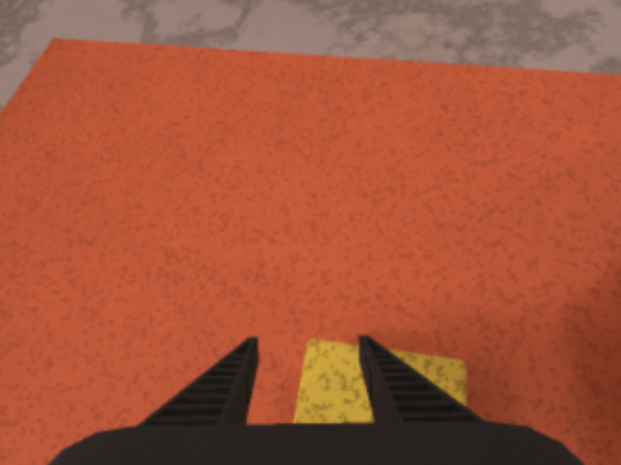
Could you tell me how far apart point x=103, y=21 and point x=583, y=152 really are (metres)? I get 1.552 m.
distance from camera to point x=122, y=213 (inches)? About 11.2 in from the camera.
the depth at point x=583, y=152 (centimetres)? It's roughly 25.1 cm from the lens.
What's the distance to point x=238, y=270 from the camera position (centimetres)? 25.5 cm or so.
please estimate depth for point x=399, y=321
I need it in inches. About 9.0 in.
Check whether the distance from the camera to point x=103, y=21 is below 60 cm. no
